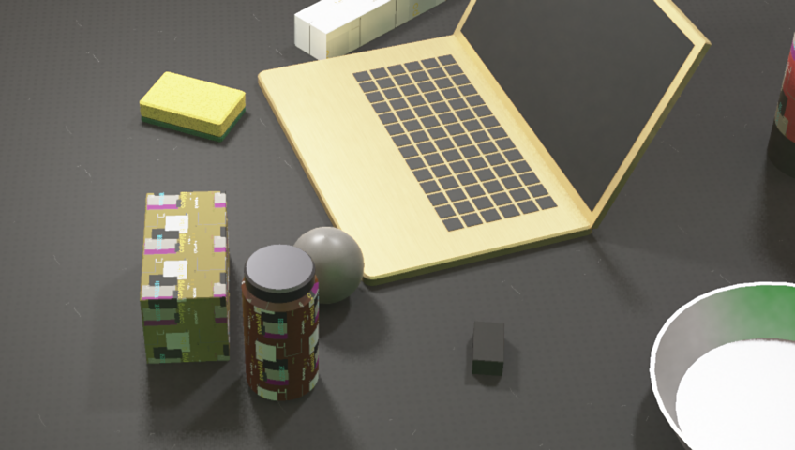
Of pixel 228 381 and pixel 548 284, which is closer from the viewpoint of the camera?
pixel 228 381

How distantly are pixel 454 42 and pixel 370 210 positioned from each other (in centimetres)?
29.4

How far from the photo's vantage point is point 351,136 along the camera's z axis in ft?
4.92

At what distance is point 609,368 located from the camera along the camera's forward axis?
1.29 m

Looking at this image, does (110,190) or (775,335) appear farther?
(110,190)

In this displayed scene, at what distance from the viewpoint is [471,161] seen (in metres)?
1.47

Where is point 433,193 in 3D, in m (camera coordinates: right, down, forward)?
(0.034, -0.030, 1.438)

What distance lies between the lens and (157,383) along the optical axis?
125.9 cm

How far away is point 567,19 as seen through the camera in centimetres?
147.7

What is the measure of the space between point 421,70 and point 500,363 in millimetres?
428

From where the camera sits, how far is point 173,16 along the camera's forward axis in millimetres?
1674

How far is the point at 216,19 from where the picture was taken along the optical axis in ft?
5.49

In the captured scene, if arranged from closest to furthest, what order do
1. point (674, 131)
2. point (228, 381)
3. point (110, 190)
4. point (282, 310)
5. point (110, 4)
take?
1. point (282, 310)
2. point (228, 381)
3. point (110, 190)
4. point (674, 131)
5. point (110, 4)

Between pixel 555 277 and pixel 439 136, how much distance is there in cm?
21.4

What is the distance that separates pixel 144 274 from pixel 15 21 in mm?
527

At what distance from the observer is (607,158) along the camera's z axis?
1400mm

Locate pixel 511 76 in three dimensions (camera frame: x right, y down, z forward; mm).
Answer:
(115, -151, 1543)
